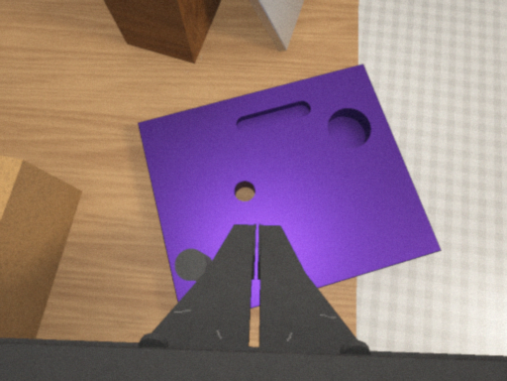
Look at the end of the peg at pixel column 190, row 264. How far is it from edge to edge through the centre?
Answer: 0.5 inches
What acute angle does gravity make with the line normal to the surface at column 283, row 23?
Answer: 62°
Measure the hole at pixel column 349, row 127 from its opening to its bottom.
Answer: 0.4 inches
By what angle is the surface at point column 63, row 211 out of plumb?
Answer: 0°
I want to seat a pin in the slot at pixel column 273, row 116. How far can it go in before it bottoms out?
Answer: 0.2 inches
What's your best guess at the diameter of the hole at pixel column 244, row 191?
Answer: 0.4 inches
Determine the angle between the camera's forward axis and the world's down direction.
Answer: 15°
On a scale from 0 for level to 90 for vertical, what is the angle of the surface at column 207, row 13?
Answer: 90°
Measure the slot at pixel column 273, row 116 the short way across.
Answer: 0.3 inches
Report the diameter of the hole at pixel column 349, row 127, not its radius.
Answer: 0.8 inches
